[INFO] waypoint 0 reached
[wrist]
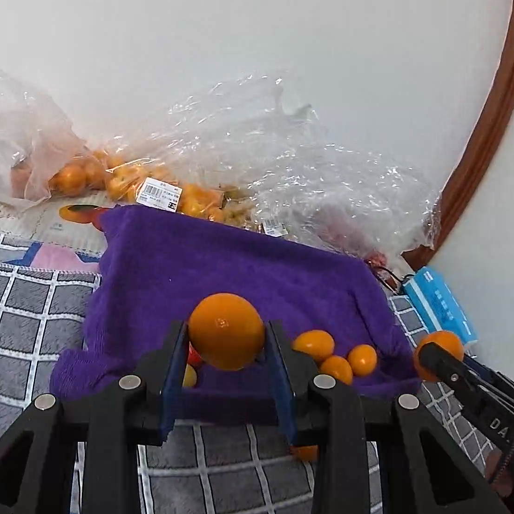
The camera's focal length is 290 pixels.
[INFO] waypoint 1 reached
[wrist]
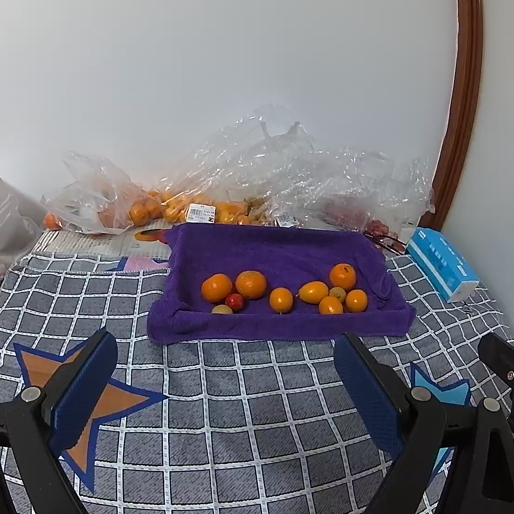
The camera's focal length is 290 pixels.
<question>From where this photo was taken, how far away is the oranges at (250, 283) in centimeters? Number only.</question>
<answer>37.6</answer>
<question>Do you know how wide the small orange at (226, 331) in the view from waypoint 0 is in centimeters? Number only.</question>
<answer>3.0</answer>
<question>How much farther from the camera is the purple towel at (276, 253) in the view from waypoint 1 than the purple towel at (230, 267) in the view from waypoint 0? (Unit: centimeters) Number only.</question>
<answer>15.1</answer>
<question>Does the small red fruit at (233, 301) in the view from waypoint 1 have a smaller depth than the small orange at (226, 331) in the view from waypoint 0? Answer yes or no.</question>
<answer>no</answer>
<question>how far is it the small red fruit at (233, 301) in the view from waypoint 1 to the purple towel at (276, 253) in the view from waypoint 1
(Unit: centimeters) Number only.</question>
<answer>15.6</answer>
